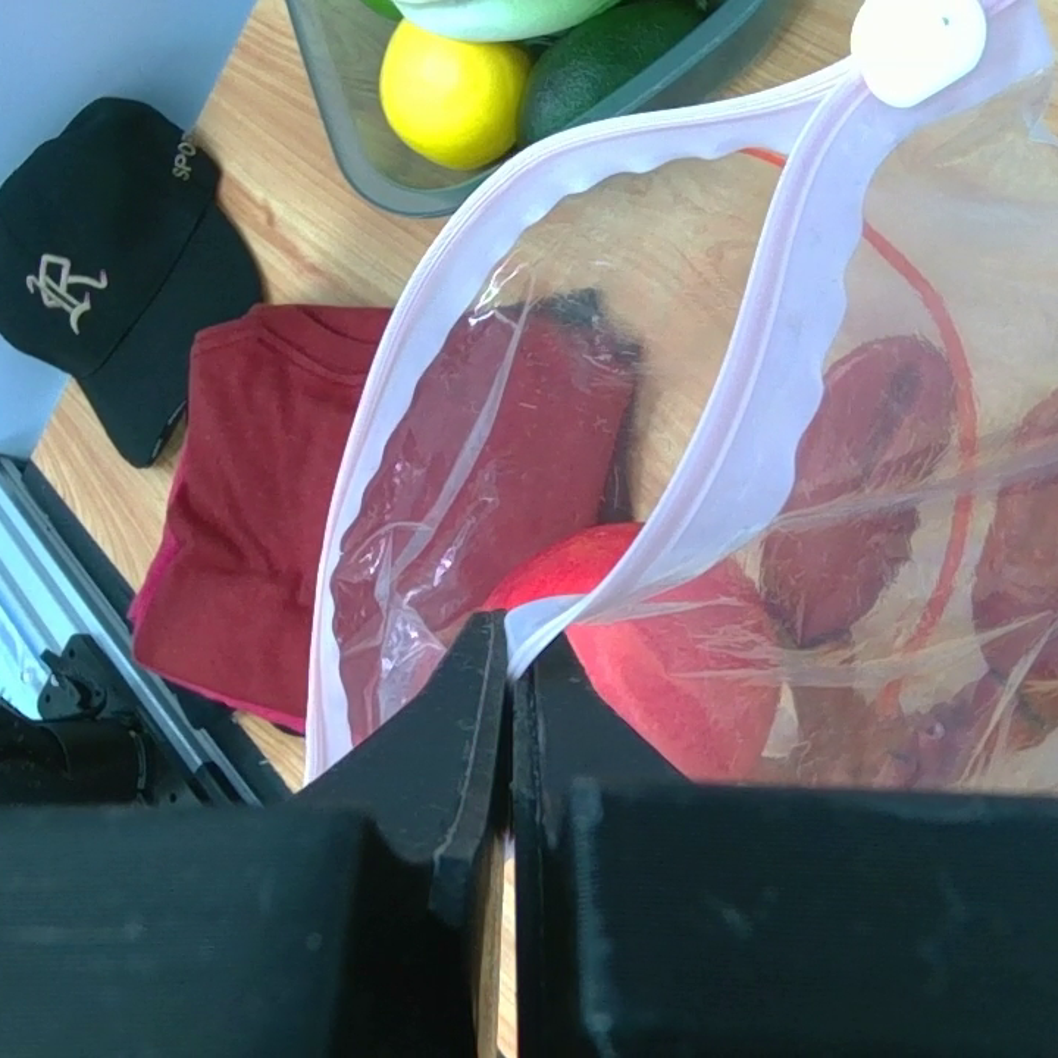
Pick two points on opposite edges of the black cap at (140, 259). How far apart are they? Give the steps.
True span ~ 16.7 cm
Opposite edges: (39, 359), (218, 183)
Span in pixels = sqrt((218 - 39)**2 + (359 - 183)**2) = 251 px
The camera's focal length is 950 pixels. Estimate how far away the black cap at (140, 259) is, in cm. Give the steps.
Depth = focal length * true span / span in pixels = 950 * 16.7 / 251 = 63.2 cm
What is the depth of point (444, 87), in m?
0.45
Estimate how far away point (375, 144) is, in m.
0.47
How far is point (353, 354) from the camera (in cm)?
50.8
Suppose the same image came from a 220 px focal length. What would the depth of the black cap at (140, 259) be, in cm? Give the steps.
Depth = focal length * true span / span in pixels = 220 * 16.7 / 251 = 14.6 cm
